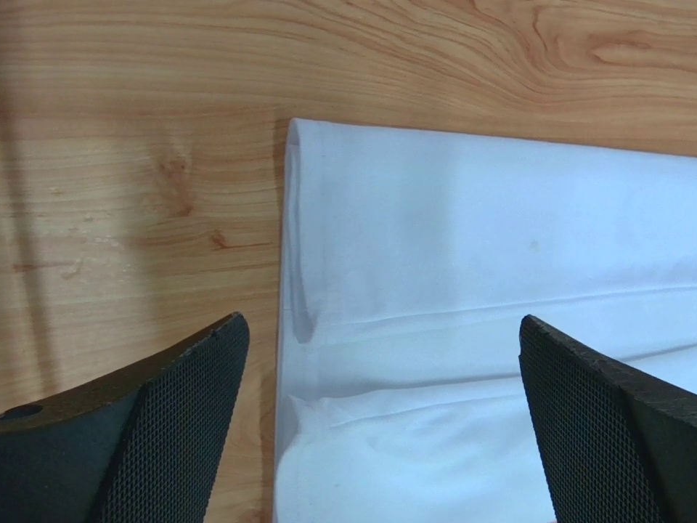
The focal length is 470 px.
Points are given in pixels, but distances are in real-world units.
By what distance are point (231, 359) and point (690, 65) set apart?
1.107 feet

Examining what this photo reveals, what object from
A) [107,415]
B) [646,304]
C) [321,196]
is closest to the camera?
[107,415]

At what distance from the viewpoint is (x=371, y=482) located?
0.845ft

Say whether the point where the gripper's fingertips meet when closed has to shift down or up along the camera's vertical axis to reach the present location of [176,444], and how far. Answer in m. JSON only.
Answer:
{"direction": "down", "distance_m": 0.018}

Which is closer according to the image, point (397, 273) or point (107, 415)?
point (107, 415)

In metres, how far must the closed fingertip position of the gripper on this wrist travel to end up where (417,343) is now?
0.112

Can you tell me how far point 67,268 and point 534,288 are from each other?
23.7cm

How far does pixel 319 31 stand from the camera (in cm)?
21.7

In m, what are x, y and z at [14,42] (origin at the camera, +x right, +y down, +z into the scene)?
(-0.124, -0.081, 0.184)

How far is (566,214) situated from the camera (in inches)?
10.80

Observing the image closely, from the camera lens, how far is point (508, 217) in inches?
10.30

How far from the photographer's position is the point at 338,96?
0.733 ft

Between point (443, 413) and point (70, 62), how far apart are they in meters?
0.242

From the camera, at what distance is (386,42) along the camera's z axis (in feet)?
0.744

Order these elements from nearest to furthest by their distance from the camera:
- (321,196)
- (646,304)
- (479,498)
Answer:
(321,196) → (479,498) → (646,304)

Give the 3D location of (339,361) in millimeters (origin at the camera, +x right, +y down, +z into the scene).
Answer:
(-4, 51, 242)

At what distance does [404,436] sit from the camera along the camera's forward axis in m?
0.260

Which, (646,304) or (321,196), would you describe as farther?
(646,304)

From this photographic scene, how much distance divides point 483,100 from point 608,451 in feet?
0.669

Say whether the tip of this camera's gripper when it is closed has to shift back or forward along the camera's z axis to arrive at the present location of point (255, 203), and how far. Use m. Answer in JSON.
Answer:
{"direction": "forward", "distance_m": 0.070}

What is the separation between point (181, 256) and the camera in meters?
0.212

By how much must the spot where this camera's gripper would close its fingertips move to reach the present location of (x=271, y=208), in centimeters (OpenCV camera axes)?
(-4.6, -4.5, 7.3)

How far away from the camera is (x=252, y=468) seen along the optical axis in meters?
0.235

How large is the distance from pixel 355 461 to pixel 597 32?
0.280 m

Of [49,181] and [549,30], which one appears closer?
[49,181]

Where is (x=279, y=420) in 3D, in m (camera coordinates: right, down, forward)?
(-0.034, 0.079, 0.236)

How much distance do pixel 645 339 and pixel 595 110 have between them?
16.1cm
